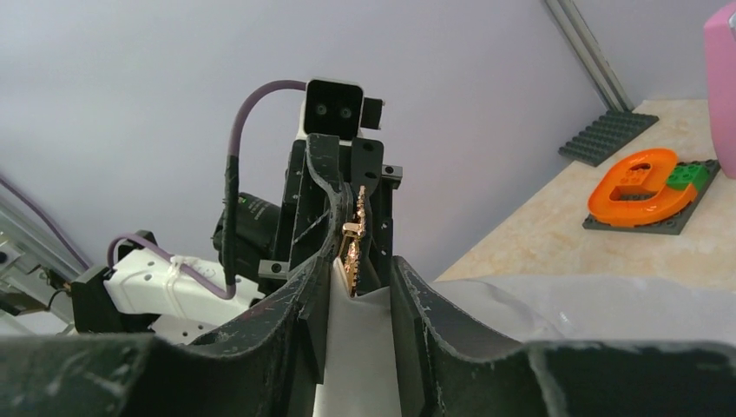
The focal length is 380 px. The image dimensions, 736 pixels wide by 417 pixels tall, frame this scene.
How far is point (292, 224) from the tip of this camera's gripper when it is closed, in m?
0.104

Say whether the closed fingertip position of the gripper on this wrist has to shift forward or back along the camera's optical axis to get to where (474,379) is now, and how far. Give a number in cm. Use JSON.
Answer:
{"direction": "back", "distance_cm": 10.6}

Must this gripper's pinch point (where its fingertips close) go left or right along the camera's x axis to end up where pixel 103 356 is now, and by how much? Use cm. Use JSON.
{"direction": "left", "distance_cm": 1.9}

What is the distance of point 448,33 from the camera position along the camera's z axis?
699mm

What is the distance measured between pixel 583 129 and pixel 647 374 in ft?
2.879

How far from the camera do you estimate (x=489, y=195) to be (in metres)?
0.792

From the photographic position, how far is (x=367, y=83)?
705mm

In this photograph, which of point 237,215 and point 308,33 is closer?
point 237,215

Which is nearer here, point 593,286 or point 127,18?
point 593,286

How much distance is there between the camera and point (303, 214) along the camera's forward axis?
225 millimetres

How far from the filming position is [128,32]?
0.632 metres

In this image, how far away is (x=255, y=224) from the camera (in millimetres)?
303

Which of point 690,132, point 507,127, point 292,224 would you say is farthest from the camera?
point 507,127

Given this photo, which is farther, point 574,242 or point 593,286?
point 574,242

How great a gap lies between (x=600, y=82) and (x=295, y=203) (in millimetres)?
759

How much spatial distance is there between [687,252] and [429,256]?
454mm

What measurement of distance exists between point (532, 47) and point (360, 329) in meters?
0.768

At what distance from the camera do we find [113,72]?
644mm

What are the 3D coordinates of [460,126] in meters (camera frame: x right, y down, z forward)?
(0.183, -0.168, 0.747)

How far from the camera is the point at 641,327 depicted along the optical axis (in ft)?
1.277

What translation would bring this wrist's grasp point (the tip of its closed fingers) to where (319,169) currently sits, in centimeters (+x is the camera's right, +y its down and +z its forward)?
(-2.4, -4.4, 7.0)

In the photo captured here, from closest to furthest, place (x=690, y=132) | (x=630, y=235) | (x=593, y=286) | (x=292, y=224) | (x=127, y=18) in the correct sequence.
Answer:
(x=292, y=224) < (x=593, y=286) < (x=630, y=235) < (x=690, y=132) < (x=127, y=18)

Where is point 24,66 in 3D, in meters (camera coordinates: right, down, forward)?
(-0.579, -0.243, 0.626)

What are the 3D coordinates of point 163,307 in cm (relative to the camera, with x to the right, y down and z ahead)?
(-21.0, 9.9, 38.3)

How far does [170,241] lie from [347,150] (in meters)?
0.621

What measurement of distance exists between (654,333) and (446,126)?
1.602 feet

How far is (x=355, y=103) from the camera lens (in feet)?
0.908
